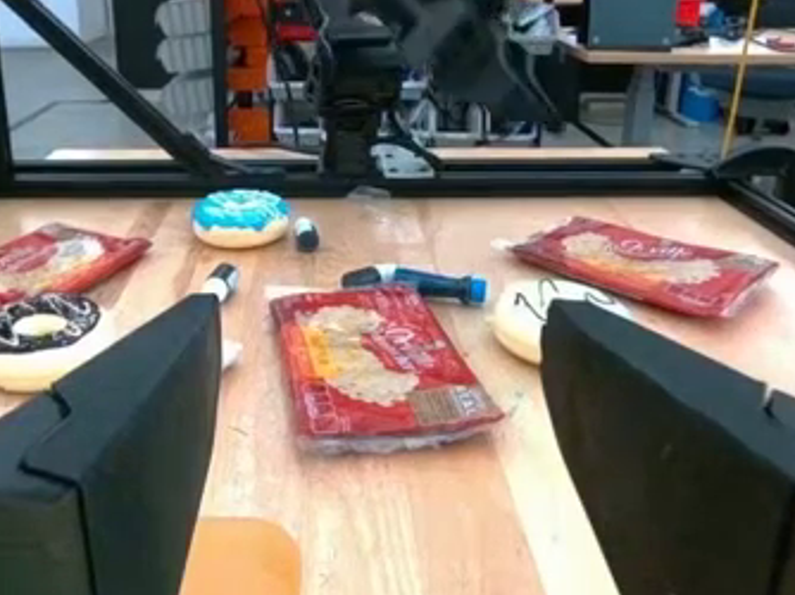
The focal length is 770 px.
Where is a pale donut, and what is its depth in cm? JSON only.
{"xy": [39, 339], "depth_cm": 44.3}
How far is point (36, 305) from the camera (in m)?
0.483
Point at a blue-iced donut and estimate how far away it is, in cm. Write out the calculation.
Position in the image: (239, 215)
Opposite edges: (193, 218), (289, 218)
Apparent size = 289 - 193 = 96 px
Actual size ≈ 7.9 cm
Depth = focal length × actual size / apparent size = 770 × 7.9 / 96 = 63.4 cm
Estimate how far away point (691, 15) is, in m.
2.340
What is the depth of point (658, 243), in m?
0.606
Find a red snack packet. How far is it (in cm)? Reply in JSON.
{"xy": [386, 393], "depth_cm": 40.7}
